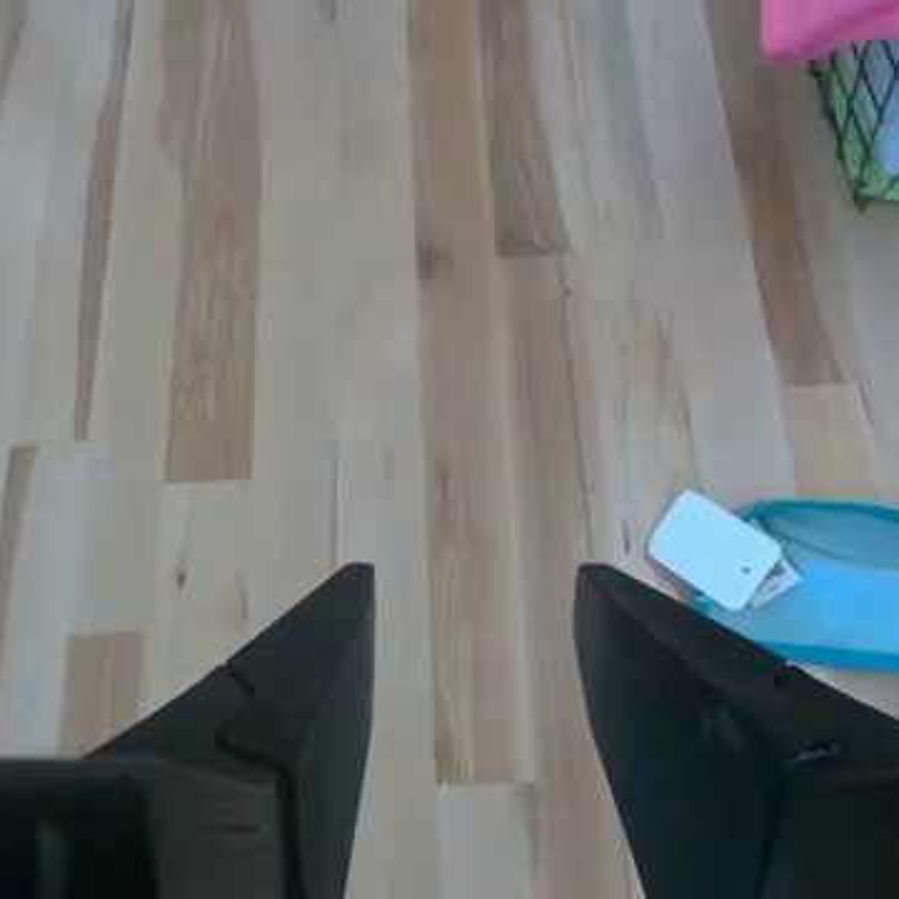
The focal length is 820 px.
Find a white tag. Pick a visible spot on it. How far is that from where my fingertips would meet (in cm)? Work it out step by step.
Where the fingertips would meet: at (476, 593), depth ≈ 10.9 cm
White tag: at (712, 550), depth ≈ 35.7 cm
Ahead = object depth - fingertip depth = 35.7 - 10.9 = 24.8 cm
Right of the fingertips ≈ 12.8 cm
Down from the fingertips ≈ 2.4 cm
Distance = √(ahead² + right² + down²) = √(24.8² + 12.8² + 2.4²) = 28.0 cm
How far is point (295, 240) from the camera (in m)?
0.45
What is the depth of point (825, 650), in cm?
34.4
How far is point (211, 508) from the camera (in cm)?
40.8
